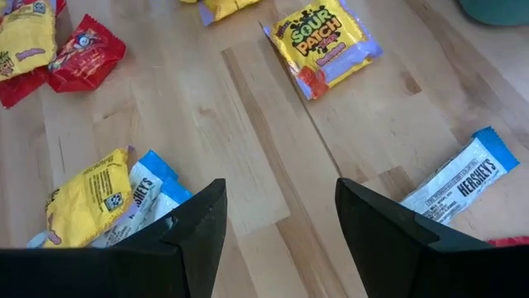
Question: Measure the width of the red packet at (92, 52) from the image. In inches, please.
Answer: 1.9

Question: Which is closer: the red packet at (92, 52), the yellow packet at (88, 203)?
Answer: yellow packet

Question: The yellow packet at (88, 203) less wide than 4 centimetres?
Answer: Nope.

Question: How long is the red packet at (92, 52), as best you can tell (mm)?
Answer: 71

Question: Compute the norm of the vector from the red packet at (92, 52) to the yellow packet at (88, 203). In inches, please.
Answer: 5.7

